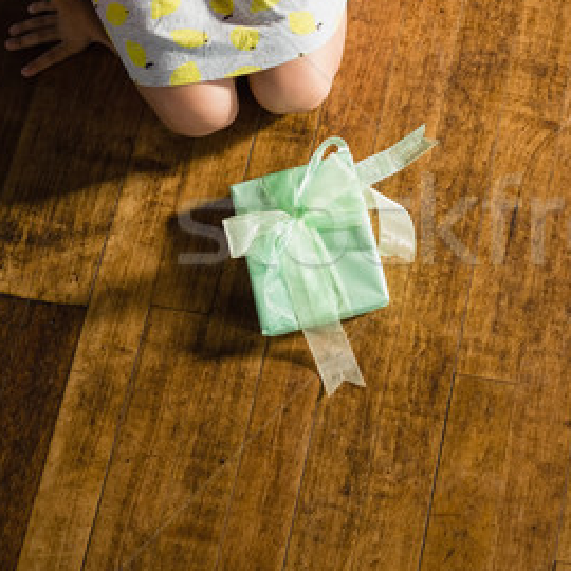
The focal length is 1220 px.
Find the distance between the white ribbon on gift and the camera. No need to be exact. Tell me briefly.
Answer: 100cm or so.
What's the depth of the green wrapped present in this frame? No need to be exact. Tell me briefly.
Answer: Its depth is about 98cm.
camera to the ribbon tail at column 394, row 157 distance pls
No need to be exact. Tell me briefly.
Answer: The ribbon tail at column 394, row 157 sits about 100cm away.
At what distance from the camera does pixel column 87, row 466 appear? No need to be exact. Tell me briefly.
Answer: Roughly 97cm from the viewpoint.
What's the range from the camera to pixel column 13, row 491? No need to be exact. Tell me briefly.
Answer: About 96cm.
